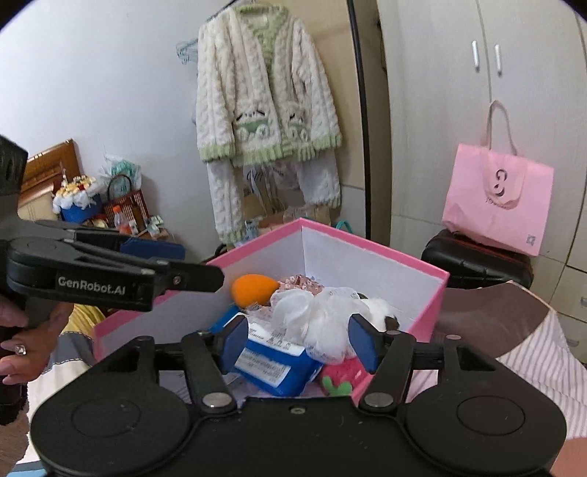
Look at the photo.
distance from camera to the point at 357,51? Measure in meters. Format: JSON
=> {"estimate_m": 0.533}
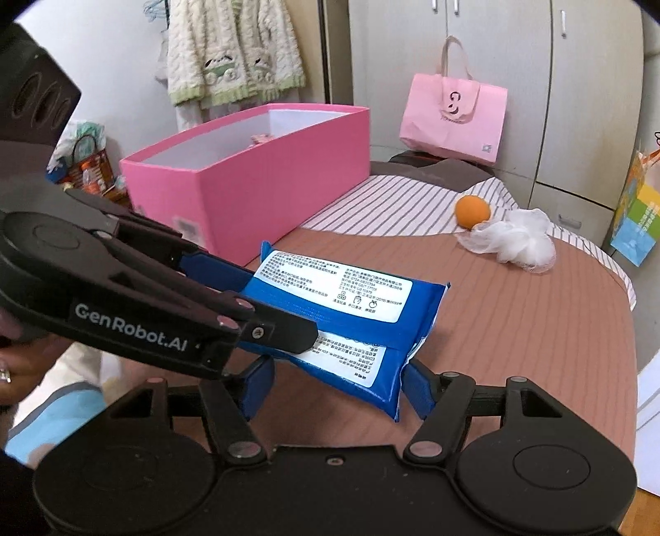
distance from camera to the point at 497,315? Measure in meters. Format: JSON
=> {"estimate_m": 0.203}
